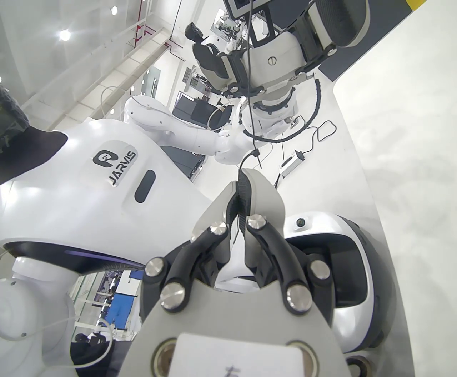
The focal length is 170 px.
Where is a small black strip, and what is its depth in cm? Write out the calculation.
Location: (145, 186)
Endpoints: (137, 202), (152, 170)
Apparent size = √((152 − 137)² + (202 − 170)²) = 35 px
True size ≈ 6.8 cm
Distance from the camera = focal length × true size ÷ apparent size = 170 × 6.8 ÷ 35 = 33.0 cm
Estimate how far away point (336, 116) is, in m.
1.420
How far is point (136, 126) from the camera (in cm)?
42.6
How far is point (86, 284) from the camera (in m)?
4.308
